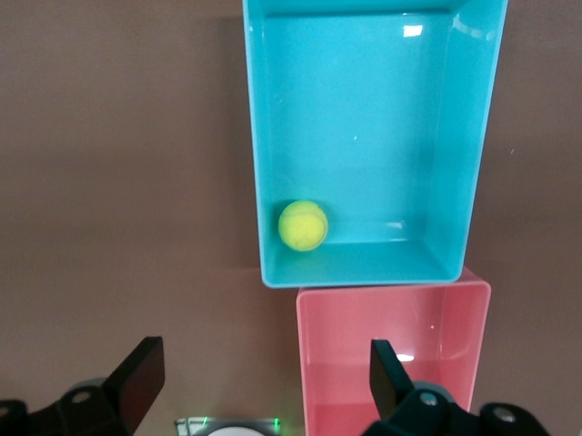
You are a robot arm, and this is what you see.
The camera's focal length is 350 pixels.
**Question:** Find the distance between the blue bin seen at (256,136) and the camera. [cm]
**Answer:** about 35.5 centimeters

**Question:** How far forward along the approach axis does the tennis ball sit relative to the gripper's fingertips? [cm]
**Answer:** about 28.4 centimeters

**Question:** To aim at the blue bin, where should the TCP go, across and up or down? [cm]
**Answer:** 2.4 centimeters left; 12.0 centimeters up

**Question:** Am I supposed to move up or down in my camera frame to point at the tennis ball?
**Answer:** up

**Question:** How far do I shift left or right to line up with the tennis ball? [cm]
**Answer:** 2.5 centimeters right

